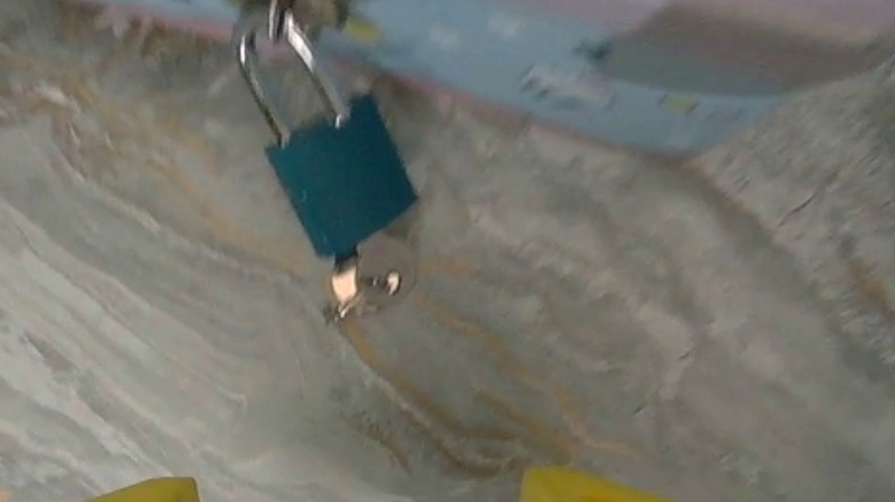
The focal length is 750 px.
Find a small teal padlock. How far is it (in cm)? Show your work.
Pixel: (339, 168)
Opposite edges: (269, 15), (370, 235)
Span in pixels = √((370 - 269)² + (235 - 15)²) = 242 px
Physical span ≈ 4.5 cm
Distance from the camera = focal length × physical span / span in pixels = 750 × 4.5 / 242 = 13.9 cm
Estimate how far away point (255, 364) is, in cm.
16.0
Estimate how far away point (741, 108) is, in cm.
12.1
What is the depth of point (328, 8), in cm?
12.7
